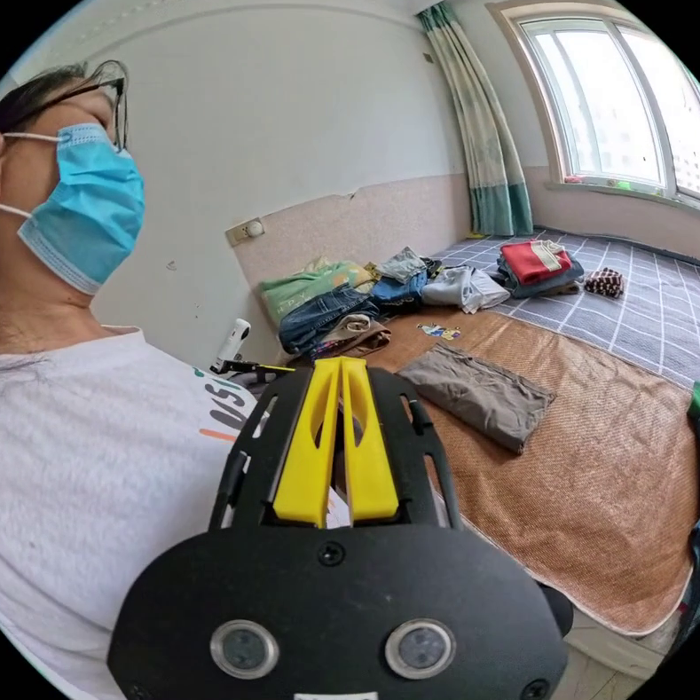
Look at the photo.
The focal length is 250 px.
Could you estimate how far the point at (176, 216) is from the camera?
128.5cm

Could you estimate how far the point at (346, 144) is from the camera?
162.1cm

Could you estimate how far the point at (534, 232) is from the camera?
210.4cm

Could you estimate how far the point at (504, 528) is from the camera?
41.8cm

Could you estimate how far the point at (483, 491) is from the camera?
51.8cm

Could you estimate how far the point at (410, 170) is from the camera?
195.9cm

